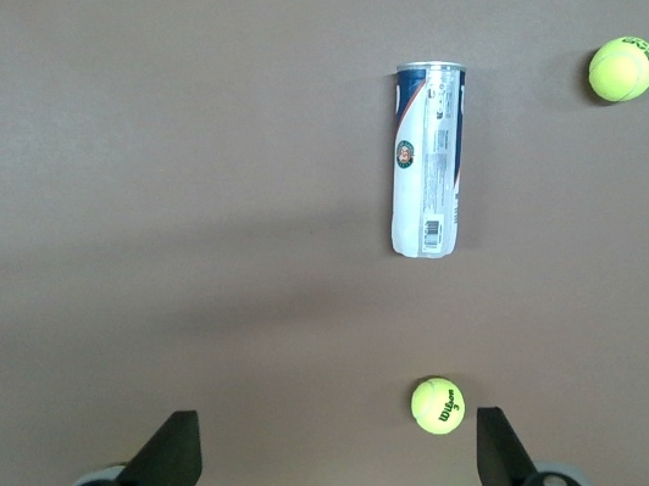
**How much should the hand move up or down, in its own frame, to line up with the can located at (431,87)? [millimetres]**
Move 184 millimetres up.

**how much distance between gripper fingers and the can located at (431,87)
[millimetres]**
400 millimetres from the fingertips.

